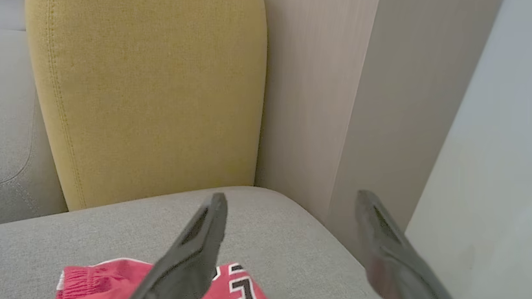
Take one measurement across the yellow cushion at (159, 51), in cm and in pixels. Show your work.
Physical size ≈ 29.2 cm
Opposite edges: (33, 69), (265, 36)
Size in the image = √((265 - 33)² + (69 - 36)²) = 234 px
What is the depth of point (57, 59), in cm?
35.7
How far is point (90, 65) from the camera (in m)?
0.36
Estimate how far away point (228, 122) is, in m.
0.49
